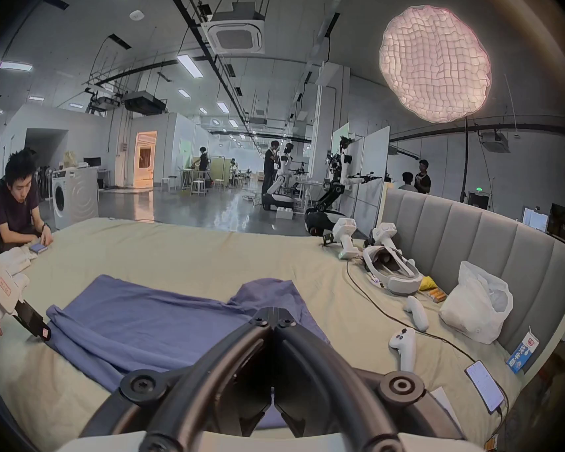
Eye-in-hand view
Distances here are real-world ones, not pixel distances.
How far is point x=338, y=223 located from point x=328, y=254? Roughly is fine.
155 mm.

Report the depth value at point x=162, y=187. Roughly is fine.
5628 mm.

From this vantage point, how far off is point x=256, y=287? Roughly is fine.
465 mm.

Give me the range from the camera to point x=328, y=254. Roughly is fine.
862 mm.

